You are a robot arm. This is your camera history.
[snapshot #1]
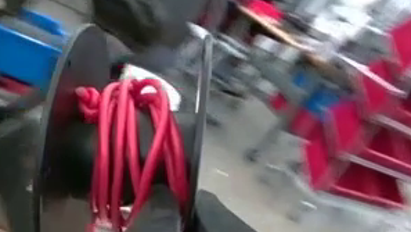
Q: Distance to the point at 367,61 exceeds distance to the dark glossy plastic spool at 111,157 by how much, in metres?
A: 3.27 m
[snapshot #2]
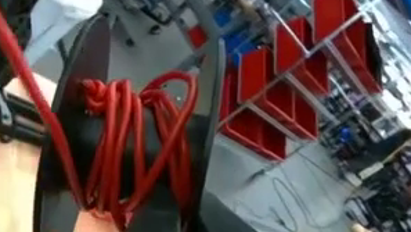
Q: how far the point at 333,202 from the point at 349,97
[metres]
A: 2.00 m
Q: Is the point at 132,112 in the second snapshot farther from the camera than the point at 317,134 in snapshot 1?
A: nope
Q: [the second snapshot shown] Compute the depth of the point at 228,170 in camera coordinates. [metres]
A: 3.86 m
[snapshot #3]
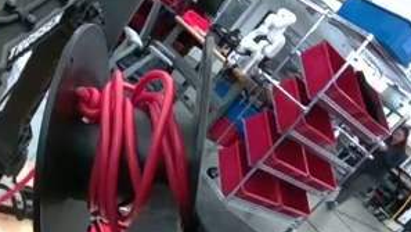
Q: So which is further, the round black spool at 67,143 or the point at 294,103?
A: the point at 294,103
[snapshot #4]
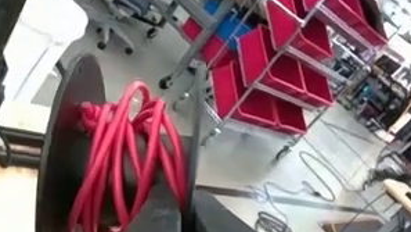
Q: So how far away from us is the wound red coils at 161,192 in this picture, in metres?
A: 0.10 m
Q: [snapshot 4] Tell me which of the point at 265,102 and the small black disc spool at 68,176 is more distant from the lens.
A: the point at 265,102
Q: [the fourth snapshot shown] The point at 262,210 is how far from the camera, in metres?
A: 3.13 m
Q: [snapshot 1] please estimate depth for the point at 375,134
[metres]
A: 3.41 m
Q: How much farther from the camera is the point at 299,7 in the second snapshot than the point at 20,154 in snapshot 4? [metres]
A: 2.80 m
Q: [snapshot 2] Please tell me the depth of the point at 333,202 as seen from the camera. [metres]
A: 5.52 m
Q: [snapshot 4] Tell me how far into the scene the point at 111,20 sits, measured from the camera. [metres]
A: 4.09 m
